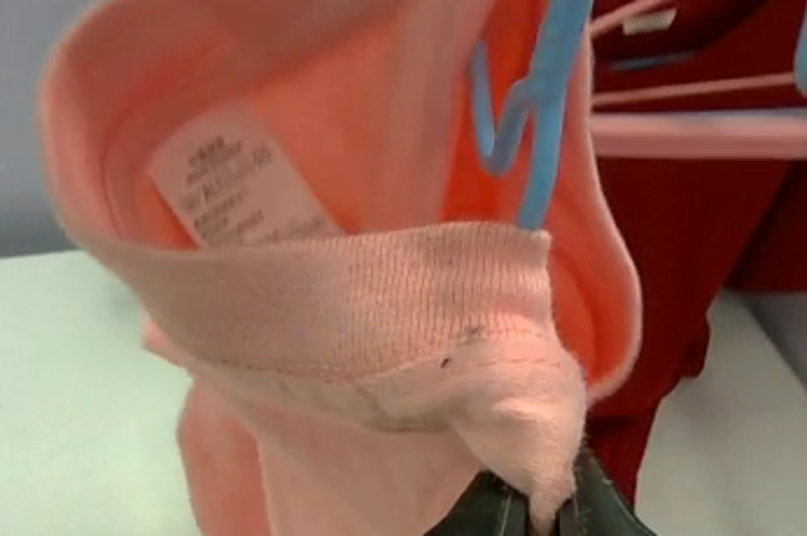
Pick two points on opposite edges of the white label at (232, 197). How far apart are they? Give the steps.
Real span ≈ 2.0 cm
Endpoints: (188, 229), (287, 160)
Span in pixels = √((287 − 188)² + (229 − 160)²) = 121 px
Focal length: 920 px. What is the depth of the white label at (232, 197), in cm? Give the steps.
Distance = focal length × real span ÷ span in pixels = 920 × 2.0 ÷ 121 = 15.2 cm
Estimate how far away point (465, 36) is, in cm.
14.0
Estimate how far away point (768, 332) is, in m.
0.807
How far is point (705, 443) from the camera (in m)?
0.701
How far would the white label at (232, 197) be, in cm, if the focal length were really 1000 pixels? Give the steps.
Distance = focal length × real span ÷ span in pixels = 1000 × 2.0 ÷ 121 = 16.5 cm
